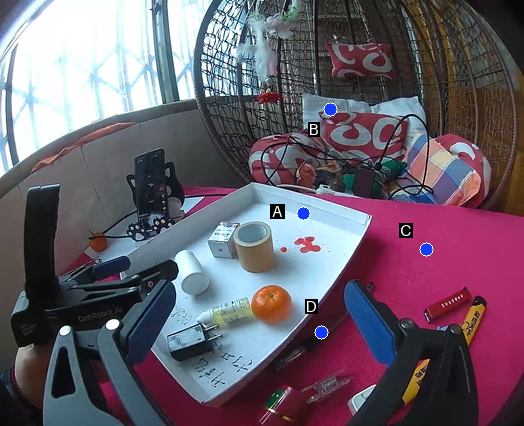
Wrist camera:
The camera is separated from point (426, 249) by 8.9 in.
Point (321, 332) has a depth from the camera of 6.7 in.
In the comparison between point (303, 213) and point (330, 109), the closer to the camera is point (303, 213).
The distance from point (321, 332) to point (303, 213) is 8.6 in.
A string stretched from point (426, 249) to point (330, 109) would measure 28.6 in.
